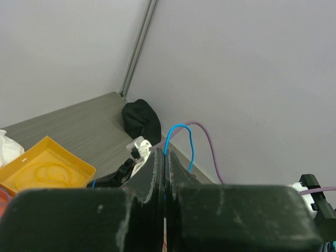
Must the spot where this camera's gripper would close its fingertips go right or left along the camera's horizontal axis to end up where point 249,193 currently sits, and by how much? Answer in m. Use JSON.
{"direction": "right", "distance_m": 0.017}

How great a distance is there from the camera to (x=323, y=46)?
55.8cm

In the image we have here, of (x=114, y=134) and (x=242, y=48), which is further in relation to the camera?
(x=114, y=134)

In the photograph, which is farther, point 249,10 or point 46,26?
point 249,10

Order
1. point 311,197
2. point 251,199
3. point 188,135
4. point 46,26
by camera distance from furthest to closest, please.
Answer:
point 188,135, point 46,26, point 311,197, point 251,199

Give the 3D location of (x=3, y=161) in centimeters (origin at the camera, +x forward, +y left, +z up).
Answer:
(57.6, 46.7, -9.9)

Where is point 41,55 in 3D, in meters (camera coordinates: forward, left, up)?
(0.620, 0.386, 0.216)

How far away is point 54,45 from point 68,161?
1.227 ft

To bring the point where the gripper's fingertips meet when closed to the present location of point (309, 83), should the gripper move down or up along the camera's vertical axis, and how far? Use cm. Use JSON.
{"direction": "up", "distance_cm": 14.7}

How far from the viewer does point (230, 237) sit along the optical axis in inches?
1.16

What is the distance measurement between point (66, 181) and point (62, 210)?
2.330 feet

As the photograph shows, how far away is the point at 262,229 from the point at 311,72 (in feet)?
2.34

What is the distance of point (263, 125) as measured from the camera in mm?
731

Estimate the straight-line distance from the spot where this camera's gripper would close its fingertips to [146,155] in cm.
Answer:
25.6

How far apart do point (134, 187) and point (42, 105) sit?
821 millimetres

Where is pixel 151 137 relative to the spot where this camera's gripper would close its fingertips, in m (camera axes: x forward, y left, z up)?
(0.735, 0.068, -0.025)

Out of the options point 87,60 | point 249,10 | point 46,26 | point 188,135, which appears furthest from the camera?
point 188,135

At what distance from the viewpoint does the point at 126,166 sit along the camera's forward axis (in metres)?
0.43

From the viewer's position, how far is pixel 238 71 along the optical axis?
713mm

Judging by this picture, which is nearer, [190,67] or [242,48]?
[242,48]

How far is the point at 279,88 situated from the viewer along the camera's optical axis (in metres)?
0.66

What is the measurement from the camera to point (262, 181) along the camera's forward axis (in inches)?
32.16

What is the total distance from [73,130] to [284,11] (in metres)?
0.80

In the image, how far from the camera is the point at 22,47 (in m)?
0.56

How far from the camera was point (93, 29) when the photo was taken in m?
0.69

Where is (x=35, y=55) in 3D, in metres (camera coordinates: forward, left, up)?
(0.605, 0.395, 0.211)

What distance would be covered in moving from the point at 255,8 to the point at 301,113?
1.167ft
